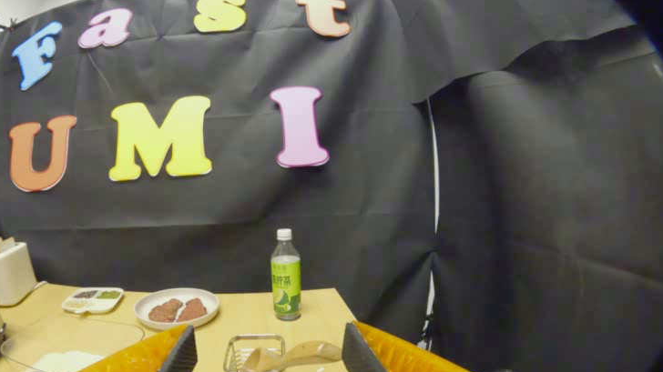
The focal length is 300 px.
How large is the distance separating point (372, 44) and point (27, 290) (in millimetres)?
1465

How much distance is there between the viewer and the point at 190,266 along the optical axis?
811 millimetres

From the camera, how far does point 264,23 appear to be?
90.0 cm

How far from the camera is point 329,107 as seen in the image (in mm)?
919

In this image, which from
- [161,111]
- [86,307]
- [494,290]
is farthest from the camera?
[161,111]

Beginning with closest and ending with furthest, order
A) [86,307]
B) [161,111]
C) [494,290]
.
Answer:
[86,307] → [494,290] → [161,111]

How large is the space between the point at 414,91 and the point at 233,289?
0.98 meters

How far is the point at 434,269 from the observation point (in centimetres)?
95.6

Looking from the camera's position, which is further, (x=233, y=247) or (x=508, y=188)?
(x=233, y=247)

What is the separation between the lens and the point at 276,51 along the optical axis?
0.90 metres

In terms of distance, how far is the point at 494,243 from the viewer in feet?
2.14

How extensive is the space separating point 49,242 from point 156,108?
65.2cm

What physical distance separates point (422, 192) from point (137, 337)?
93.7 centimetres

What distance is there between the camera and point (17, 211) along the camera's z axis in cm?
55.4

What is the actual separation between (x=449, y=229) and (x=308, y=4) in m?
1.05

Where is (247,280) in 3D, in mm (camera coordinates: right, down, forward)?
(-263, 345, 862)

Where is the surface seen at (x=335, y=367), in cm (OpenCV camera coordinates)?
(2.3, 31.2, 36.7)

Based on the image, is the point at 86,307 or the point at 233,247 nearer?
the point at 86,307

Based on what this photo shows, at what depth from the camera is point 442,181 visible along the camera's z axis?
926 millimetres

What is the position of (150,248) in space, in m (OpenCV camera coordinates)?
(-0.562, 0.219, 0.768)

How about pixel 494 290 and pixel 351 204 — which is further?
pixel 351 204

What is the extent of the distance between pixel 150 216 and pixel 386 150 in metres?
0.80

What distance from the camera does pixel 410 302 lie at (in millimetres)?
971
